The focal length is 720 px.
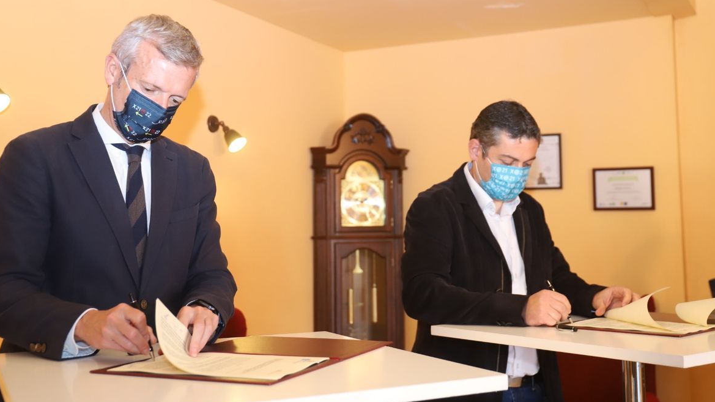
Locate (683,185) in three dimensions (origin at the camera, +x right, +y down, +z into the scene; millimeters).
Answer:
(2102, -103, 4635)

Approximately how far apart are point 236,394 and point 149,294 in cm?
66

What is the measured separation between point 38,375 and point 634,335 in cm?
133

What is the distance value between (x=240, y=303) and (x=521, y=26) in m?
2.64

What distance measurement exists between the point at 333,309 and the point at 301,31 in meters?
1.93

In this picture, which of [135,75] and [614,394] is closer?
[135,75]

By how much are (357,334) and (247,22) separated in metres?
2.23

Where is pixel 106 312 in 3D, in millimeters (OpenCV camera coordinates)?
(-464, 206, 1345)

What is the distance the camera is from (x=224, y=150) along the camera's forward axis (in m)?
4.34

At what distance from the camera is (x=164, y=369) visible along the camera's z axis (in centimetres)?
125

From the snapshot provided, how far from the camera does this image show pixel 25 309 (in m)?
1.42

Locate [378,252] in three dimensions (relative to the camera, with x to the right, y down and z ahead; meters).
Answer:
(0.15, 0.36, 5.06)

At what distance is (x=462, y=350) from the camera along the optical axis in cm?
218

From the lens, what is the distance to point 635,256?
4.73 m

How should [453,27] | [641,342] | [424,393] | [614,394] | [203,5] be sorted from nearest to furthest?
[424,393] → [641,342] → [614,394] → [203,5] → [453,27]

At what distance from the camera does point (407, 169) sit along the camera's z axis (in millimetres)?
5428

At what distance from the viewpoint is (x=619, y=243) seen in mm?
4786

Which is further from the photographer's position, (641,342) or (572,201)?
(572,201)

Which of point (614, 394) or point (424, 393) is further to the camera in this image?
point (614, 394)

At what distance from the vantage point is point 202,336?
1.43 meters

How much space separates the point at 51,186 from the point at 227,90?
113 inches

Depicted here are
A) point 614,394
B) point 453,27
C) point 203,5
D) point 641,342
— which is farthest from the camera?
point 453,27

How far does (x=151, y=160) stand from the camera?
1739mm
